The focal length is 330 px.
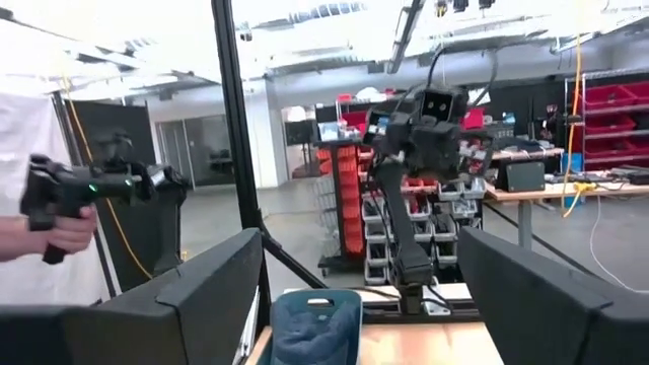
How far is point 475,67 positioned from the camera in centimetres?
503.0

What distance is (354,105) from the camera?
4892mm

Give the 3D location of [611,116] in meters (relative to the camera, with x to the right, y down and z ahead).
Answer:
(3.832, -0.914, 4.314)

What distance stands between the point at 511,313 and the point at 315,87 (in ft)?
18.834

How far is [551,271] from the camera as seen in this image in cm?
7.2

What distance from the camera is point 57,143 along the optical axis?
2.250m

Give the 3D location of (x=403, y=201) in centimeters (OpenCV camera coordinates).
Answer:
(18.7, 4.1, 78.9)

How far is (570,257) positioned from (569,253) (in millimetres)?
76

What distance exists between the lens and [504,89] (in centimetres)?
485.9

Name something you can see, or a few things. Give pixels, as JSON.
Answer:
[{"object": "controller", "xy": [59, 207]}]

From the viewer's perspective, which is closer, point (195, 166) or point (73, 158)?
point (73, 158)

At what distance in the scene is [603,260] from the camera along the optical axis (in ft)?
8.935

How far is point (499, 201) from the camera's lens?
2263 mm

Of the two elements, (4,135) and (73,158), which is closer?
(4,135)

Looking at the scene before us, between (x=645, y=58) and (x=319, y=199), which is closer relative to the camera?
(x=319, y=199)

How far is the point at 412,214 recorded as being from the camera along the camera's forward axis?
239.2 centimetres

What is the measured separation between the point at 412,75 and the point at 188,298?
569.4cm

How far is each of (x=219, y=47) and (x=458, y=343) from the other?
81.3 centimetres
